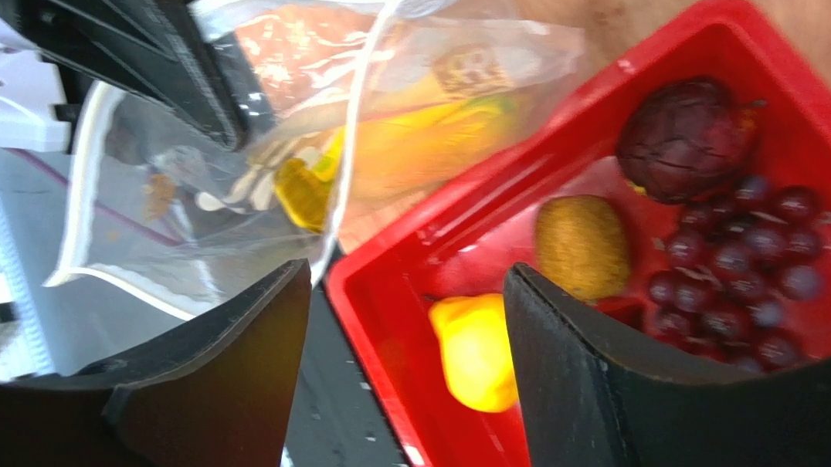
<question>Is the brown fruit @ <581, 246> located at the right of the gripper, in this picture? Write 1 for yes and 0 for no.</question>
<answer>1</answer>
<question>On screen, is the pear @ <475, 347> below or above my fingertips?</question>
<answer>Below.</answer>
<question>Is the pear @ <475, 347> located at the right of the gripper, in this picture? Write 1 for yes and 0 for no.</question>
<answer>1</answer>
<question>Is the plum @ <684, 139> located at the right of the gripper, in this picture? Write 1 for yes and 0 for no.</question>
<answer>1</answer>
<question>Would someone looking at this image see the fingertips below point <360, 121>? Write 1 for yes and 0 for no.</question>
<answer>1.</answer>
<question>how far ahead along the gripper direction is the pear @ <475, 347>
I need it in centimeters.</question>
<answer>4.8 cm.</answer>
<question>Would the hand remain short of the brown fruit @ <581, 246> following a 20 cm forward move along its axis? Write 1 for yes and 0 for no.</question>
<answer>0</answer>
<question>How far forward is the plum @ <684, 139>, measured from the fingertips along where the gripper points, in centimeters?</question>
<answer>10.9 cm.</answer>
